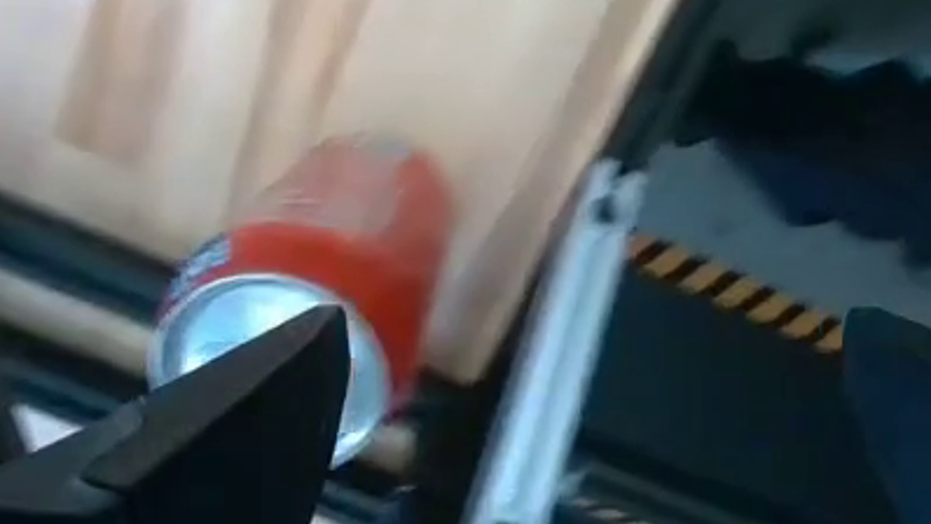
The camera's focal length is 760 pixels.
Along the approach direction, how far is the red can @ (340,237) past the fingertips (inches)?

about 3.1 inches

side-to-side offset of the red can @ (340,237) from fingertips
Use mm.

58 millimetres to the left

